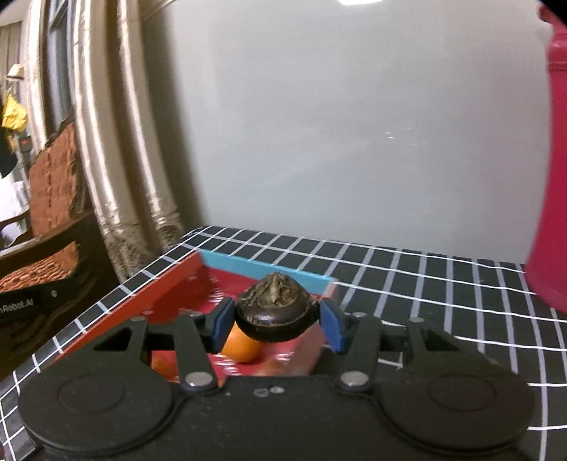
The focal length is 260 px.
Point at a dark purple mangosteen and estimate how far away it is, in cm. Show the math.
Location: (276, 312)
Opposite edges: (253, 284), (297, 337)
Size in pixels = √((297 − 253)² + (337 − 284)²) = 69 px
True size ≈ 3.5 cm
Distance = focal length × true size / size in pixels = 260 × 3.5 / 69 = 13.2 cm
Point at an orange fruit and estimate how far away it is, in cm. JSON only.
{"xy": [241, 348], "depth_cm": 20.0}
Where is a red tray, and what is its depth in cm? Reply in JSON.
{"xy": [160, 294], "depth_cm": 25.1}
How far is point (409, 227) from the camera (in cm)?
35.7
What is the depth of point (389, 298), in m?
0.27
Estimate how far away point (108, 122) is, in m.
0.42
